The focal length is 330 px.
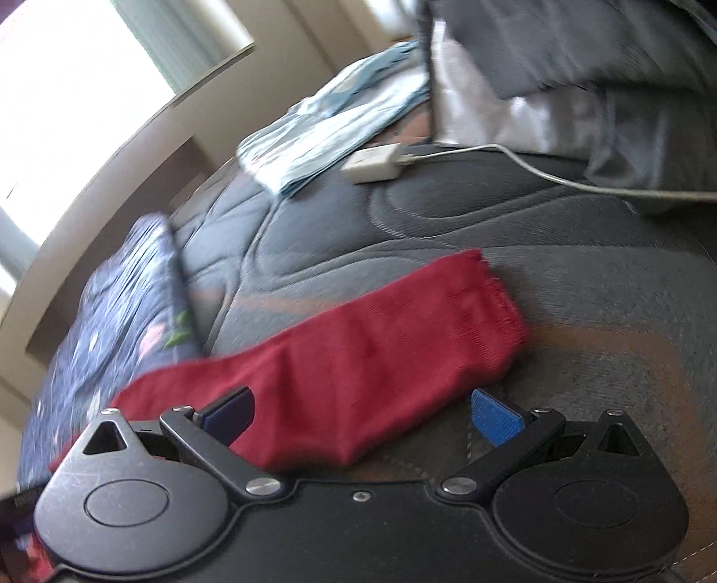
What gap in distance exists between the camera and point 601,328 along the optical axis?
0.440 ft

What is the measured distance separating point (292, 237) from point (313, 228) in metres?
0.03

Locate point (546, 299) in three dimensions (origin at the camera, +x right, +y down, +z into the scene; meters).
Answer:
(0.097, -0.005, 0.160)

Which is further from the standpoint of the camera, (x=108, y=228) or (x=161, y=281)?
(x=108, y=228)

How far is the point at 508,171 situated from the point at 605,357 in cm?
17.6

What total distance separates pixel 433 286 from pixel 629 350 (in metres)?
0.12

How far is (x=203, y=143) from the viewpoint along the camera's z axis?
1225 mm

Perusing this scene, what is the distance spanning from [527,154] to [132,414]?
1.284 ft

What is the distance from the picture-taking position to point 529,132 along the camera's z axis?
230mm

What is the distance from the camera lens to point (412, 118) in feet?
1.32

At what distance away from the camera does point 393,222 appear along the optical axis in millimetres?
278

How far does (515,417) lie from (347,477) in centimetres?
9.8

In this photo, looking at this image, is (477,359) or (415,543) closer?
(415,543)

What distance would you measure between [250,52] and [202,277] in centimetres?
137.4

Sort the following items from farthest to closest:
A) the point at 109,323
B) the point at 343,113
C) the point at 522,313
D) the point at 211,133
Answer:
the point at 211,133, the point at 343,113, the point at 109,323, the point at 522,313

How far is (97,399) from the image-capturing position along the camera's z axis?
32.1 cm

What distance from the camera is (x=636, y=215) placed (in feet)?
0.50

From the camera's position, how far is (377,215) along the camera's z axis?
0.30 m

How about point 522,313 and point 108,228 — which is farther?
point 108,228

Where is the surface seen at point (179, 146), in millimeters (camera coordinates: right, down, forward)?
(-802, -705, 1170)

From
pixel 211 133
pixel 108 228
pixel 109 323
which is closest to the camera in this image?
pixel 109 323

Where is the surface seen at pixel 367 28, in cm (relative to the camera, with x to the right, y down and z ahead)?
(2.1, -145.9, 129.3)

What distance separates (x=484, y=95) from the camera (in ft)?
0.79
